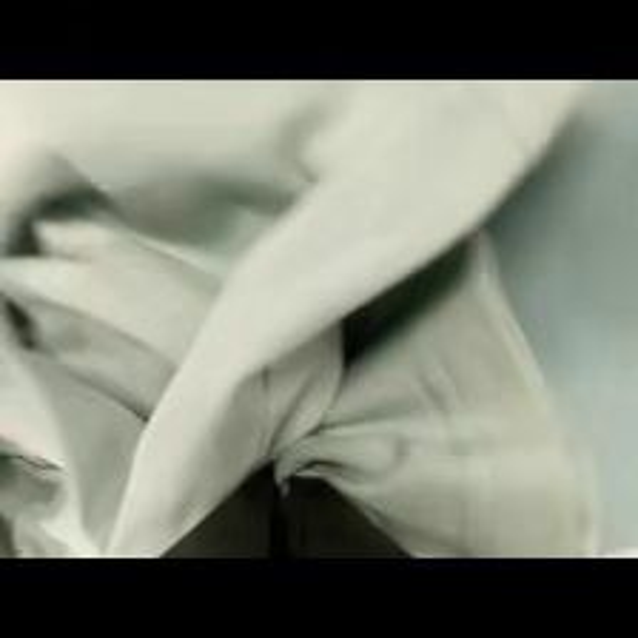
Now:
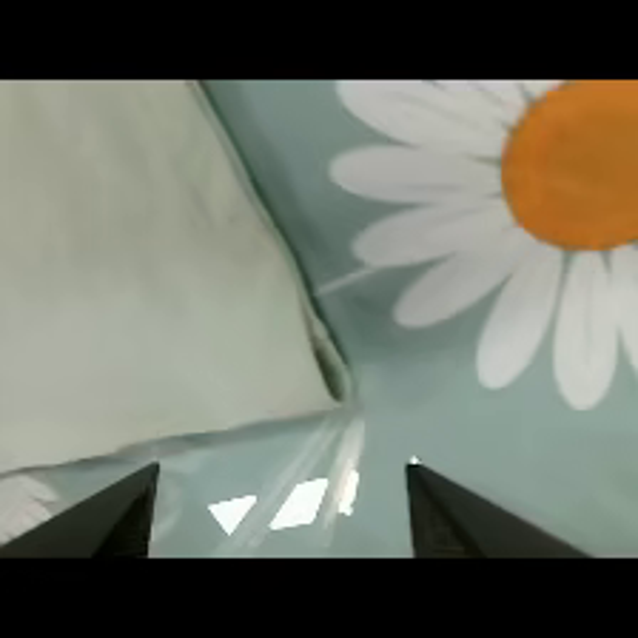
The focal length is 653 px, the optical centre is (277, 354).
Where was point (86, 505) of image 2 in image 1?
on the gripper
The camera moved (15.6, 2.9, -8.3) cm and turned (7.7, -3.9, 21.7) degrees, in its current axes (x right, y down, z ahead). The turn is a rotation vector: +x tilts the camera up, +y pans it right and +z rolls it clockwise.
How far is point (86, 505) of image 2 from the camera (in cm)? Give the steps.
Match in image 1: it moves with the camera, so can't triangulate
Depth by eye ≈ 15.8 cm
